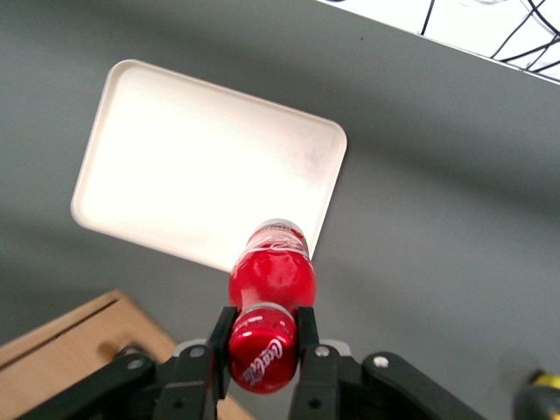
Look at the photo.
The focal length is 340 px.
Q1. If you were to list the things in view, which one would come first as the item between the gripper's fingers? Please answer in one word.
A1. Bottle

Q2. Estimate the camera's range to the coke bottle at (269,280).
A2. Roughly 0.160 m.

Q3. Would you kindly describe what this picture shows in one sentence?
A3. A gripper is holding a red Coke bottle over a grey surface, with a white tray beyond it and a wooden object at the lower left.

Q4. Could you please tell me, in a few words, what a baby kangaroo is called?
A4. It's called a joey.

Q5. Give me the range from the camera to pixel (203,389).
A5. I'd say 0.088 m.

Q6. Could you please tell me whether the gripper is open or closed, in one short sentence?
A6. The gripper is closed around an object.

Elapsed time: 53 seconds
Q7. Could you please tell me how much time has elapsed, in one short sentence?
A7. The elapsed time is 53 seconds.

Q8. Can you estimate how far the coke bottle at (269,280) is from pixel (458,324)?
A8. About 0.502 m.

Q9. How far away from the viewer does pixel (458,324) sit?
A9. The camera is 0.541 m from pixel (458,324).

